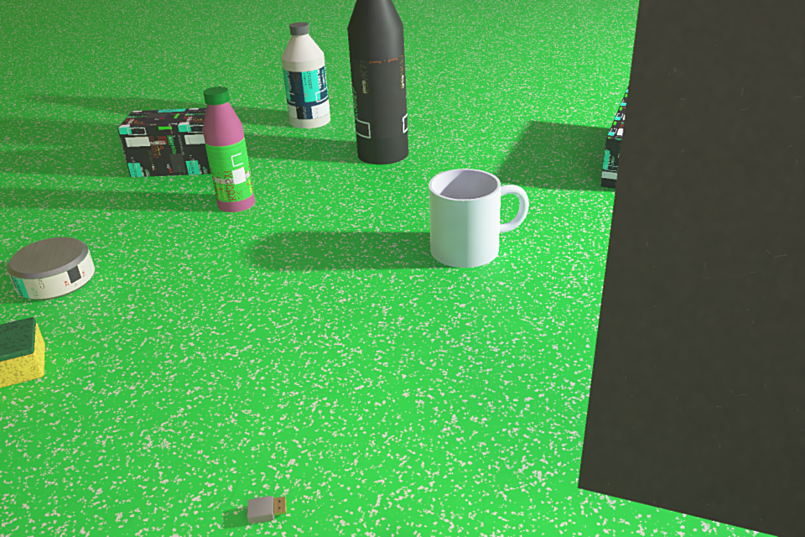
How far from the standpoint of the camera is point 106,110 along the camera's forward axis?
4.262ft

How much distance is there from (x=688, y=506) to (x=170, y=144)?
2.765 feet

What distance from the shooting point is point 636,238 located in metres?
0.340

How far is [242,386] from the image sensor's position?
0.666m

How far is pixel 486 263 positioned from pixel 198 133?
0.464m

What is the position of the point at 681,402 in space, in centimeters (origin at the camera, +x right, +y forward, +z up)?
(14.4, 37.9, -6.9)

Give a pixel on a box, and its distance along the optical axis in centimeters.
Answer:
(164, 143), 102.7 centimeters

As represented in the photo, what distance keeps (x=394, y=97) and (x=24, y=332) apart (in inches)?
21.85

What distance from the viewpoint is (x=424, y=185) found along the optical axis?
995 millimetres

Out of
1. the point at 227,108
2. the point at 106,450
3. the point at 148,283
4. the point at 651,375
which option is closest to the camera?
the point at 651,375

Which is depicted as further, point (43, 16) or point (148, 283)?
point (43, 16)

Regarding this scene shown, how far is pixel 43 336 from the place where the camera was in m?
0.744

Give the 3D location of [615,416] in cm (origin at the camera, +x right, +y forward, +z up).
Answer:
(11.6, 39.9, -8.1)

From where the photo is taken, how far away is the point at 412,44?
1.560 meters

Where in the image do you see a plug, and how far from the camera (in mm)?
(265, 508), 539 mm

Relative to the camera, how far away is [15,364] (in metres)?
0.670

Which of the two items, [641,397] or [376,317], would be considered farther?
[376,317]

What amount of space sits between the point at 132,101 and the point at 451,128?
1.972ft

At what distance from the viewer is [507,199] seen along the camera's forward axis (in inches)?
37.41
